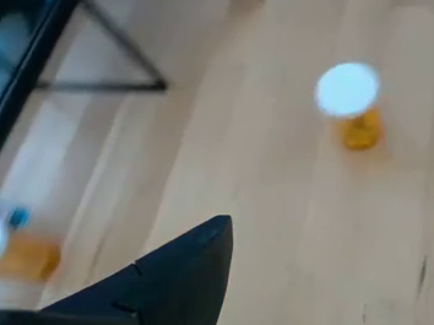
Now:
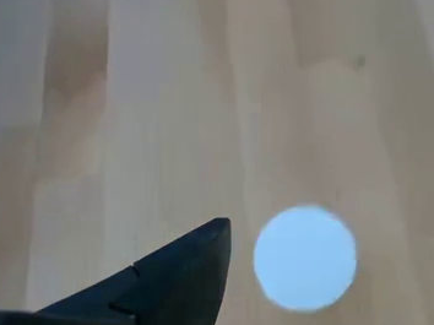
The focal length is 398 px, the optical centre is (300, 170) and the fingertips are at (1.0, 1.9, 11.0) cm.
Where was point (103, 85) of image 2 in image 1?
[262, 10]
